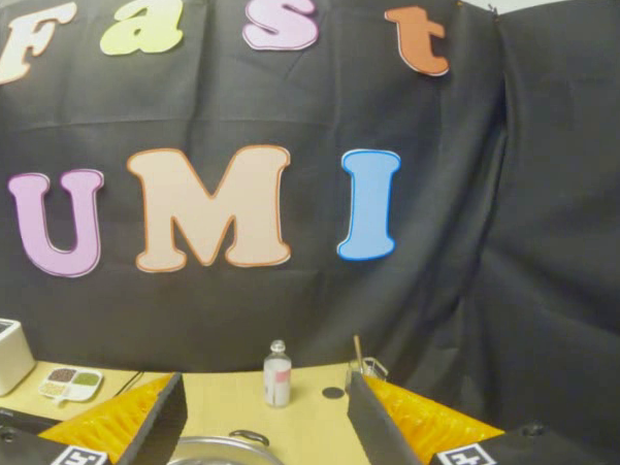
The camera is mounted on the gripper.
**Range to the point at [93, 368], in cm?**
71.2

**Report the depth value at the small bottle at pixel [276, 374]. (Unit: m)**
0.661

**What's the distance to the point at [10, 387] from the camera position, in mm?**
476

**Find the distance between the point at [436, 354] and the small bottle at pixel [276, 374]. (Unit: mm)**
600

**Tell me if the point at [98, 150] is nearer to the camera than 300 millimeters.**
no

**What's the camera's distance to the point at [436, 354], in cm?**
97.9

